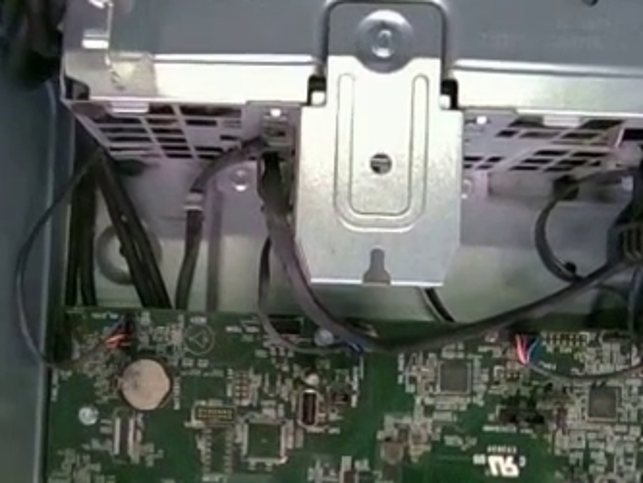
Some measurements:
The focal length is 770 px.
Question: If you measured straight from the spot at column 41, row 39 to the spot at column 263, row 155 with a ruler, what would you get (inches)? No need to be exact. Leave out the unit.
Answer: 3

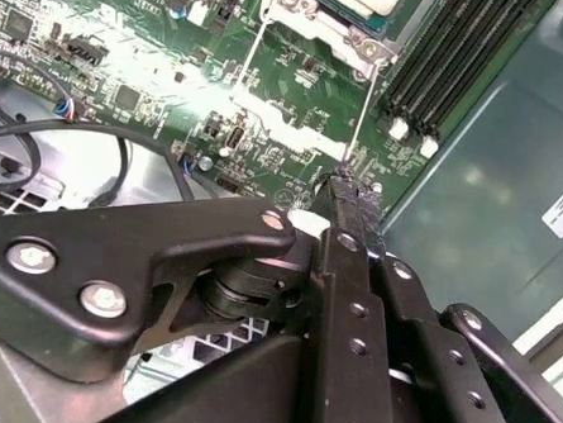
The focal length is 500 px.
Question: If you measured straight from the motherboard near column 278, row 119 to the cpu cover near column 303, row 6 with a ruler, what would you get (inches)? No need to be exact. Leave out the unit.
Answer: 2

